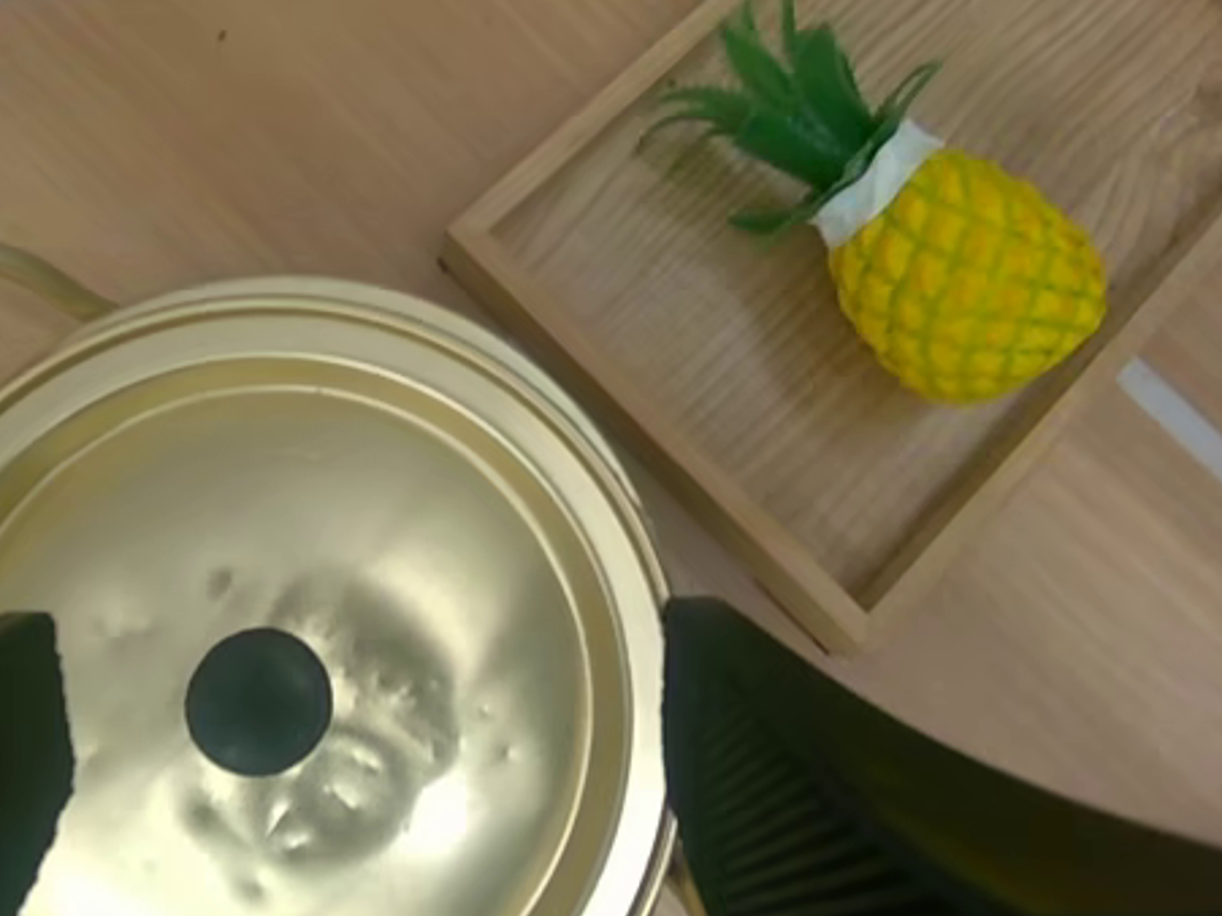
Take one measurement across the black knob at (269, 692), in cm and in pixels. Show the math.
True span ≈ 2.7 cm
Edge pixels: (206, 756), (311, 651)
Apparent span = √((311 - 206)² + (756 - 651)²) = 148 px
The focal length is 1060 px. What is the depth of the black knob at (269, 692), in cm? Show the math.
Distance = focal length × true span / apparent span = 1060 × 2.7 / 148 = 19.3 cm
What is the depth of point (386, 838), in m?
0.206
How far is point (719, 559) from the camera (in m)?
0.300
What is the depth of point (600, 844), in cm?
21.0
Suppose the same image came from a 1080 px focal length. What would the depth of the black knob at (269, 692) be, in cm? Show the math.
Distance = focal length × true span / apparent span = 1080 × 2.7 / 148 = 19.7 cm
